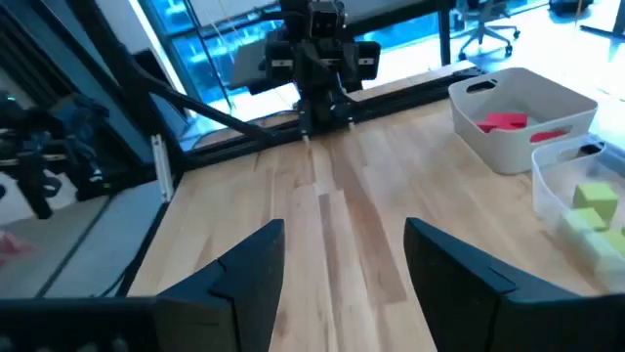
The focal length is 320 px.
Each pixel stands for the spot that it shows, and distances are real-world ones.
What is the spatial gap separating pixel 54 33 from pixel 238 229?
2806 millimetres

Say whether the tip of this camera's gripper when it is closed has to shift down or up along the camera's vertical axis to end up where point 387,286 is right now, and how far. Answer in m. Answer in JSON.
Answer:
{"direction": "down", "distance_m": 0.115}

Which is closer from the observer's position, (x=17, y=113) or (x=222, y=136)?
(x=17, y=113)

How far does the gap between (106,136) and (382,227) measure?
276.1 cm

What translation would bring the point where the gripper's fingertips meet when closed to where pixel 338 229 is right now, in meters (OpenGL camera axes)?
(0.019, -0.062, -0.368)

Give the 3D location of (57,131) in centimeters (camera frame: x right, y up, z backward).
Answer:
(-56.4, 9.6, -67.5)

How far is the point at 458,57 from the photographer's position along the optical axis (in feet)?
10.143

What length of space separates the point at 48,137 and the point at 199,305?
81.5 centimetres

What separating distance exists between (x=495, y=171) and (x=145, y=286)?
56.9 cm

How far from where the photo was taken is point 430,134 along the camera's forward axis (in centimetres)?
61.6

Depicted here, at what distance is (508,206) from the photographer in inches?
16.83

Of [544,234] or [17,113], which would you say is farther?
[17,113]

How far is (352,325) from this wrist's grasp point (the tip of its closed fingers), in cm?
28.7

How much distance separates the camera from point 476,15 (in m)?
2.851

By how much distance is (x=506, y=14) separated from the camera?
339.4 cm

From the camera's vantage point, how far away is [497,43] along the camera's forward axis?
3068 millimetres

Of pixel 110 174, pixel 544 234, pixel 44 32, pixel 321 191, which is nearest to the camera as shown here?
pixel 544 234

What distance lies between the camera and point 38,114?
0.651 meters

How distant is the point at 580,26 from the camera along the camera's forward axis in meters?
2.847

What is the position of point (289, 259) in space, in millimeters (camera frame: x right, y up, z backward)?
(-42, -120, -454)

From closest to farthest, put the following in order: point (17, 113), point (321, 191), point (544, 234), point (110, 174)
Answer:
point (544, 234) → point (321, 191) → point (17, 113) → point (110, 174)

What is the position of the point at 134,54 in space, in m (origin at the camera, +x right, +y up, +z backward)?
(-1.844, 1.214, -3.137)

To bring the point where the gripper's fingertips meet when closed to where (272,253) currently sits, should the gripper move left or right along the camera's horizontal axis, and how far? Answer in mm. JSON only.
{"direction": "left", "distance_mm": 23}

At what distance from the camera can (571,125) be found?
0.423 m

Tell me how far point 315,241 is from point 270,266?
394mm

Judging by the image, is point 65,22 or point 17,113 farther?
point 65,22

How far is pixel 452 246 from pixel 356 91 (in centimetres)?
84.0
